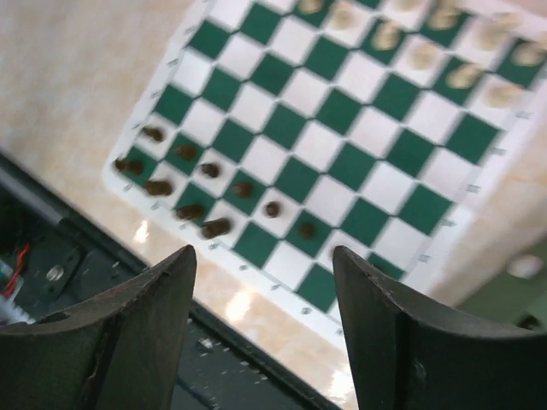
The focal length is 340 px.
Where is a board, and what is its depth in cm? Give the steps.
Pixel: (380, 155)
Endpoints: (180, 27), (480, 207)
Span in the image = √((480 - 180)² + (207 - 27)²) = 350 px
Real span ≈ 33.6 cm
Distance = focal length · real span / span in the image = 340 · 33.6 / 350 = 32.6 cm
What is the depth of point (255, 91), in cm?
32.6
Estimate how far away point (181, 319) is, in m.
0.123
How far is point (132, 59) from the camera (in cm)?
35.1
